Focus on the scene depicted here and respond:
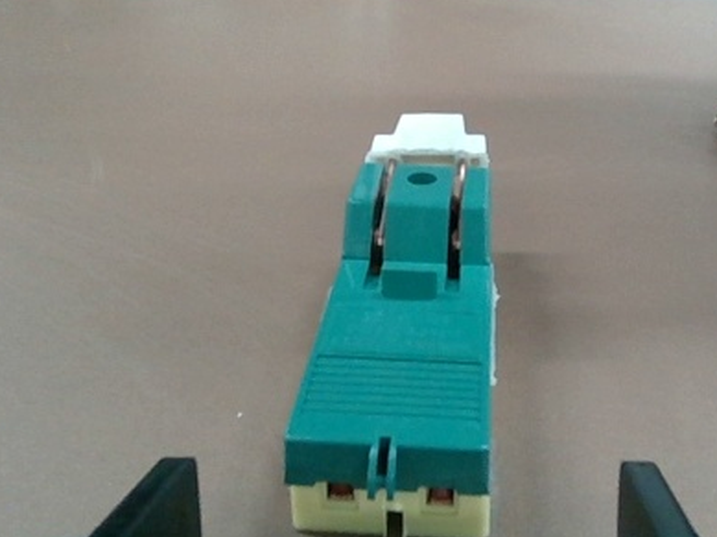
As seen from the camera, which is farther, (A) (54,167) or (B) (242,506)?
(A) (54,167)

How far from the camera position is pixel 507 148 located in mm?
350

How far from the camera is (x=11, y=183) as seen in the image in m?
0.33

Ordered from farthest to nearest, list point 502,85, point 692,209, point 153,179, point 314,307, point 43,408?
point 502,85, point 153,179, point 692,209, point 314,307, point 43,408

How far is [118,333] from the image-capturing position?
9.24 inches

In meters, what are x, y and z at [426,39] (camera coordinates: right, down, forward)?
(0.052, -0.174, 0.534)

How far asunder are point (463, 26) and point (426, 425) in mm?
481

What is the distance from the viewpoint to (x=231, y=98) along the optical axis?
0.42m

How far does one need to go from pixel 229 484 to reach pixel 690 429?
0.12m

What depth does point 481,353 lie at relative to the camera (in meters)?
0.17

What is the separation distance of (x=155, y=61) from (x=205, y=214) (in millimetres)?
238

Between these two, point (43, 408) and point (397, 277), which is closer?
point (397, 277)

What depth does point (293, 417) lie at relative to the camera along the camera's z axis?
6.12 inches

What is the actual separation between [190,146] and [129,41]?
22.0cm

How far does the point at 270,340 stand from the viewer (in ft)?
0.75

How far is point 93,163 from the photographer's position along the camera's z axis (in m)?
0.35

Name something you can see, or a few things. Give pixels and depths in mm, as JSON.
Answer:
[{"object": "switch", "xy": [402, 334], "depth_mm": 175}]

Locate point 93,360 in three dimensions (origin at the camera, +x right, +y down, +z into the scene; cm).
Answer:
(-7.7, 2.7, 22.4)
